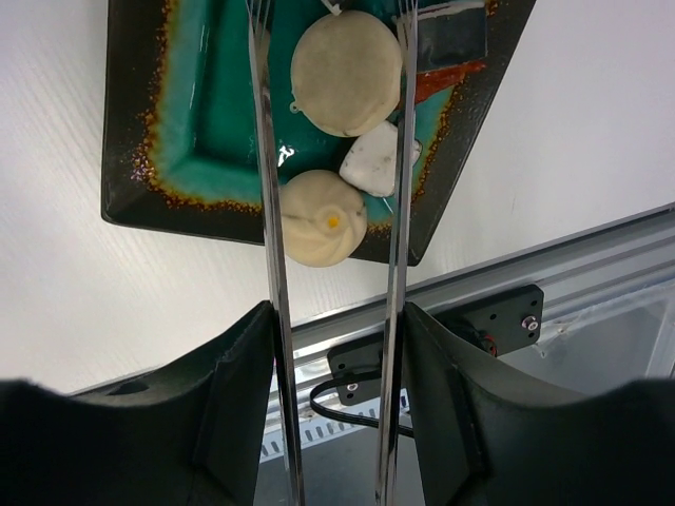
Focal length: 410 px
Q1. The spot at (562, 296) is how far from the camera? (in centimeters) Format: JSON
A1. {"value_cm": 38.7}

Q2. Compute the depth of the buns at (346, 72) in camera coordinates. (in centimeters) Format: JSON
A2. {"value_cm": 20.0}

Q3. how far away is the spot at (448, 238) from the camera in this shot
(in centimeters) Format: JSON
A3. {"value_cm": 32.2}

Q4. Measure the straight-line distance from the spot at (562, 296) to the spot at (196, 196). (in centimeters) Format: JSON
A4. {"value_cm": 33.6}

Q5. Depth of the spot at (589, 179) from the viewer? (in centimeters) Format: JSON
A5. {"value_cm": 32.5}

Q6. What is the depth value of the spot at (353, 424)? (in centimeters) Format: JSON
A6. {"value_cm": 38.3}

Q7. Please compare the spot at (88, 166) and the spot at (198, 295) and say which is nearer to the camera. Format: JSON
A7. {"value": "spot at (88, 166)"}

